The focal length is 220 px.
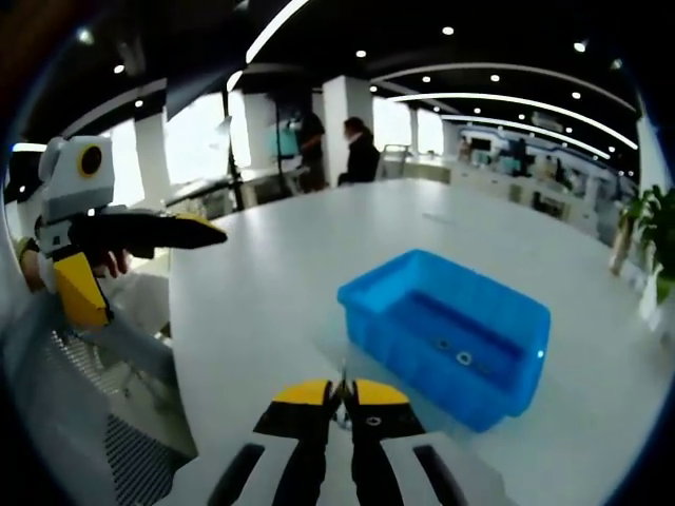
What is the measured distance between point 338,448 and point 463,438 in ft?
0.30

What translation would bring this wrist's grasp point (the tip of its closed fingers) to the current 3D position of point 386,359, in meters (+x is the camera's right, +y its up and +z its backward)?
(0.034, -0.012, -0.044)

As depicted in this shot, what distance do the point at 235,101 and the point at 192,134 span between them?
98.9 cm

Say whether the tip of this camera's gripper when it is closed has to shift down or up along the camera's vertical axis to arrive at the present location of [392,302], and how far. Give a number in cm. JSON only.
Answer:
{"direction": "up", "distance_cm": 2.6}

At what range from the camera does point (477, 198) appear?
28.97 inches

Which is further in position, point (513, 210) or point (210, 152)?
point (210, 152)

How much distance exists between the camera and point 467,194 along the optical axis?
2.623 ft

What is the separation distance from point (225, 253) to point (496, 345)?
1.489ft

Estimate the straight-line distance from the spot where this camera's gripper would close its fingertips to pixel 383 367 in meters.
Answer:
0.06

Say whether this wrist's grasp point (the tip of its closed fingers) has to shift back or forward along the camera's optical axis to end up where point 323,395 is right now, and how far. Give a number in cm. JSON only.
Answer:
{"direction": "back", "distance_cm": 4.0}

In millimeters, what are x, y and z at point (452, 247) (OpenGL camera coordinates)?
(204, 41, -368)

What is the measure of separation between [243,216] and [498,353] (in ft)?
2.23

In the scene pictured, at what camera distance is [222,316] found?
23.9 cm

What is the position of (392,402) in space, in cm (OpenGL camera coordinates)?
(2.2, -5.6, -8.1)

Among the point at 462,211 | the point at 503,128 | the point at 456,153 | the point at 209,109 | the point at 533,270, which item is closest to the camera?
the point at 533,270

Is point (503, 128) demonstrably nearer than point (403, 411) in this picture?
No

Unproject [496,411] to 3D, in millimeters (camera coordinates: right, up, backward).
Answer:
(97, -88, -92)

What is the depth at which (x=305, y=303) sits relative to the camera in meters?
0.26

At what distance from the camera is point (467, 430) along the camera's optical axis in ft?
0.37

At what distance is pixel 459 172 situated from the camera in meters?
2.15

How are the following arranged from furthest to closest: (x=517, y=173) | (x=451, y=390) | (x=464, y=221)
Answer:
(x=517, y=173), (x=464, y=221), (x=451, y=390)

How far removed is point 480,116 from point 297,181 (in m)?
5.22

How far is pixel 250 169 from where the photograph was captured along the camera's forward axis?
3677mm

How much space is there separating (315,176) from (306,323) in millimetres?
2509

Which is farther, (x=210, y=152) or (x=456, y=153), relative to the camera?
(x=456, y=153)

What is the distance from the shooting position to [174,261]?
0.39 meters

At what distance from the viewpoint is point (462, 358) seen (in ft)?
0.56
